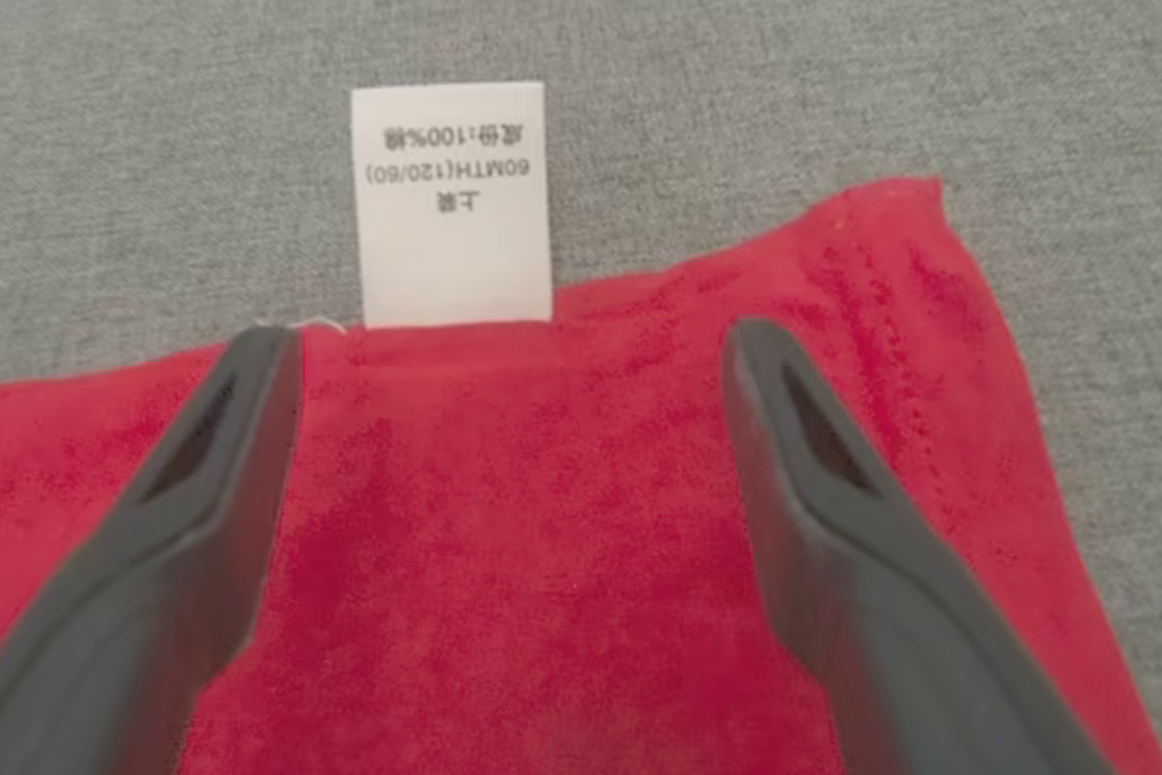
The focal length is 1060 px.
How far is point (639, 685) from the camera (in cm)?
12.0
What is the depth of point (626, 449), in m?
0.136
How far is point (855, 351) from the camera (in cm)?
14.7
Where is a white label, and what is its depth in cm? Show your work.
Pixel: (444, 139)
Endpoints: (445, 84), (459, 324)
Span in pixels = sqrt((459 - 445)^2 + (324 - 84)^2) = 240 px
Physical span: about 3.2 cm
Depth = focal length * physical span / span in pixels = 1060 * 3.2 / 240 = 14.1 cm
